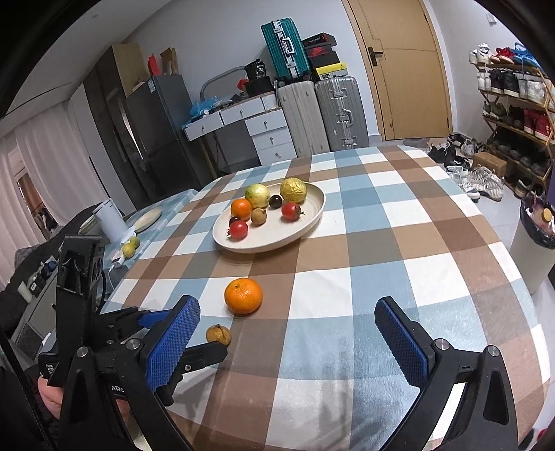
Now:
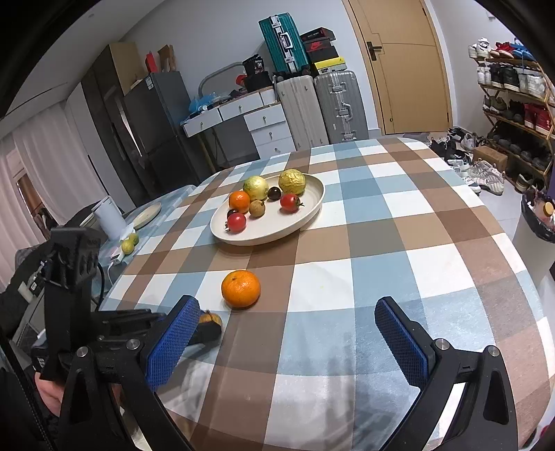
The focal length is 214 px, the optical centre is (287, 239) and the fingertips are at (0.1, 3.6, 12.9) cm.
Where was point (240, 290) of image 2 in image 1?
[242, 297]
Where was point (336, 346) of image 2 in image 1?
[335, 352]
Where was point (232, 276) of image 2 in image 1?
[235, 283]
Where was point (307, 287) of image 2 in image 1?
[307, 295]
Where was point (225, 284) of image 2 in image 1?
[228, 291]
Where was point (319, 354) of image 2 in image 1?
[319, 359]
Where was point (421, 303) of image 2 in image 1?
[417, 311]
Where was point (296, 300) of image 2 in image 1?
[297, 308]
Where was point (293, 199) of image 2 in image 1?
[294, 208]
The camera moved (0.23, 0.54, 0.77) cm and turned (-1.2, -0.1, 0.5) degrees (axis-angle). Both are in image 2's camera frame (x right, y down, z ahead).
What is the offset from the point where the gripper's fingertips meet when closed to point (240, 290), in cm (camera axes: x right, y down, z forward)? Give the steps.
Match in image 1: (242, 297)
Lens distortion: small
Corrected for the turn = (242, 297) rotated by (1.2, 0.1, -0.5) degrees = (243, 293)
Parallax in x = 243 - 240 = 3 px, too small to triangulate
Depth by eye ≈ 20.7 cm
Right of the camera ≈ -4.8 cm
Down from the camera ≈ 5.1 cm
Offset = (right, down, depth) - fingertips = (-4.8, 5.1, 20.7) - (0.1, 3.6, 12.9) = (-4.9, 1.5, 7.8) cm
If I closed now, would that point be between the fingertips? no
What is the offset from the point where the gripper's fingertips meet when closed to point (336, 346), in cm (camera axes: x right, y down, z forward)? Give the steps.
Match in image 1: (335, 352)
Lens distortion: too large to triangulate
Depth by eye ≈ 16.2 cm
Right of the camera ≈ 4.2 cm
Down from the camera ≈ 9.1 cm
Offset = (right, down, depth) - fingertips = (4.2, 9.1, 16.2) - (0.1, 3.6, 12.9) = (4.1, 5.5, 3.3) cm
If I closed now, would that point be between the fingertips? no
